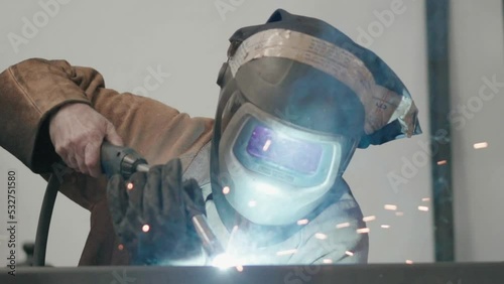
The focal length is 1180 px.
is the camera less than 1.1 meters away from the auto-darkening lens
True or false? false
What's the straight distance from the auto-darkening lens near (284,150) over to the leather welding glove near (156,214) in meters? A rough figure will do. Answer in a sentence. The auto-darkening lens near (284,150) and the leather welding glove near (156,214) sit about 0.2 meters from each other.
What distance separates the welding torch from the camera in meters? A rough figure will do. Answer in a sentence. The estimated depth of the welding torch from the camera is 1.7 meters.
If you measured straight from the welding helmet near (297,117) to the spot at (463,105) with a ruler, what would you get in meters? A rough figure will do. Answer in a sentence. The actual distance between the welding helmet near (297,117) and the spot at (463,105) is close to 0.3 meters.
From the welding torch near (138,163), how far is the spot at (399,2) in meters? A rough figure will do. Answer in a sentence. As the crow flies, the welding torch near (138,163) to the spot at (399,2) is 0.5 meters.
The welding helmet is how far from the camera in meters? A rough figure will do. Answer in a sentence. The camera sees the welding helmet at a depth of 1.6 meters.
